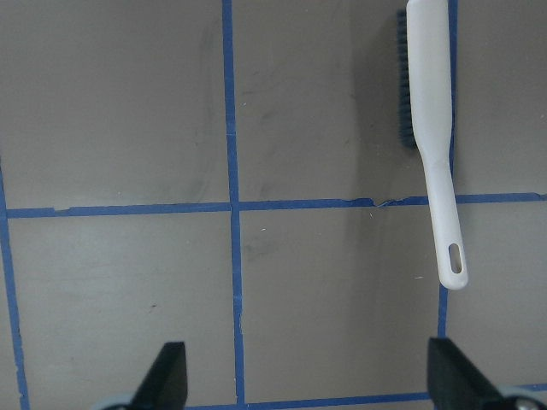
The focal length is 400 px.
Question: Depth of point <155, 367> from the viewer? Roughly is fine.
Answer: Point <155, 367> sits about 5 inches away.

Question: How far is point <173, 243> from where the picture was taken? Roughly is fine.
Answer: That's 17 inches.

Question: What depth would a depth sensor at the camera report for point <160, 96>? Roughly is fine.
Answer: Close to 16 inches.

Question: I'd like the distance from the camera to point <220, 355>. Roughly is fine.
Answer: Around 18 inches.

